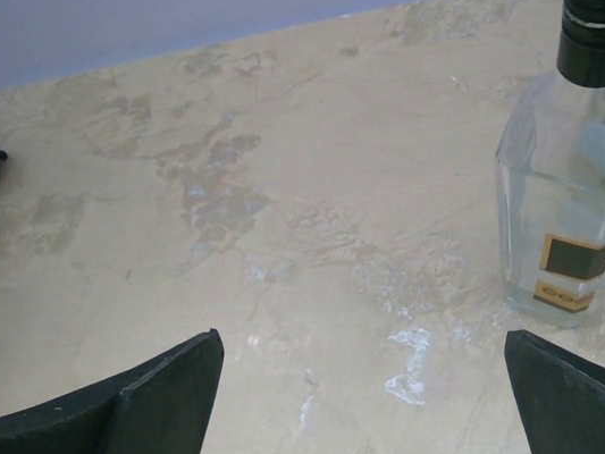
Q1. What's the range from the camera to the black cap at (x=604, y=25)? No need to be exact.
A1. Roughly 151mm.

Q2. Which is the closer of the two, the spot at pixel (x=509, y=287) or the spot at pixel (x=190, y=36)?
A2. The spot at pixel (x=509, y=287).

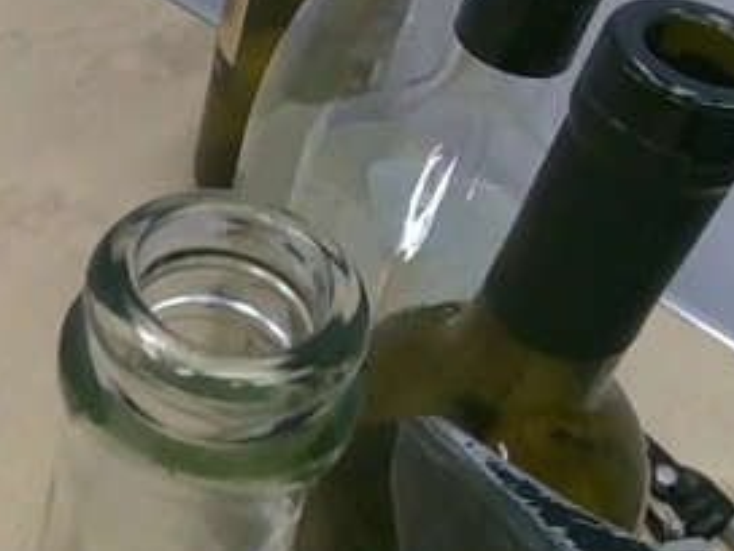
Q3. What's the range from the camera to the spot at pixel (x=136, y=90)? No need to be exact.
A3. Roughly 610mm.

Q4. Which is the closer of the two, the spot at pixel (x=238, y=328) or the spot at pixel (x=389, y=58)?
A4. The spot at pixel (x=238, y=328).

